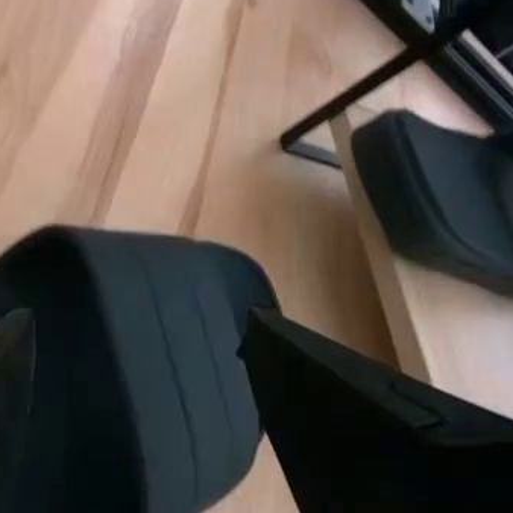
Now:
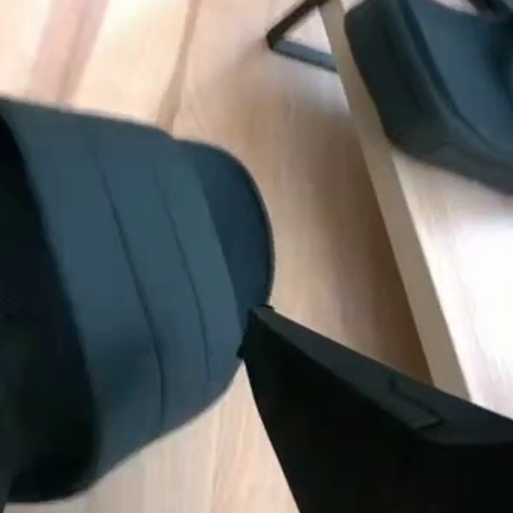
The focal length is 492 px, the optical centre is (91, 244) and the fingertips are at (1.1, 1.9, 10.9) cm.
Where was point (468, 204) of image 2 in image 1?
[463, 303]
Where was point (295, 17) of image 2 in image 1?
[306, 126]
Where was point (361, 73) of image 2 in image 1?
[365, 187]
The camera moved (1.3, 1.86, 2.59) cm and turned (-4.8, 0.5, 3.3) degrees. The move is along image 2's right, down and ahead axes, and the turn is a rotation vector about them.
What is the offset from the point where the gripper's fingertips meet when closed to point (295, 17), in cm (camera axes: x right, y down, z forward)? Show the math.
Match in image 1: (306, 126)
Lens distortion: small
Corrected for the turn = (306, 126) rotated by (4.8, -0.5, -3.3) degrees = (298, 69)
Shift in y = 69 − 17 = 52 px
Pixels from centre = 69 − 244 = -175 px
Depth = (focal length × move down − pixels from centre × move ahead) / shift = (492 × 1.86 − (-175) × 2.59) / 52 = (915.12 − (-453.25)) / 52 = 1368.37 / 52 = 26.3 cm
Right of the camera = (x − centre x) × depth / focal length = (295 − 91) × 26.3 / 492 = 10.9 cm
Down from the camera = (y − centre y) × depth / focal length = (17 − 244) × 26.3 / 492 = -12.1 cm
Offset = (right, down, depth) − fingertips = (10.9, -12.1, 26.3) − (1.1, 1.9, 10.9) = (9.8, -14.0, 15.4) cm
Would closing now pinch that exact spot? no
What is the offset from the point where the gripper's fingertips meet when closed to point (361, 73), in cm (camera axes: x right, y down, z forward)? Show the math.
Match in image 1: (365, 187)
Lens distortion: small
Corrected for the turn = (365, 187) rotated by (4.8, -0.5, -3.3) degrees = (358, 129)
Shift in y = 129 − 73 = 56 px
Pixels from centre = 129 − 244 = -115 px
Depth = (focal length × move down − pixels from centre × move ahead) / shift = (492 × 1.86 − (-115) × 2.59) / 56 = (915.12 − (-297.85)) / 56 = 1212.97 / 56 = 21.7 cm
Right of the camera ≈ 12.1 cm
Down from the camera ≈ -7.6 cm
Offset = (right, down, depth) − fingertips = (12.1, -7.6, 21.7) − (1.1, 1.9, 10.9) = (11.0, -9.5, 10.8) cm
Would closing now pinch that exact spot? no
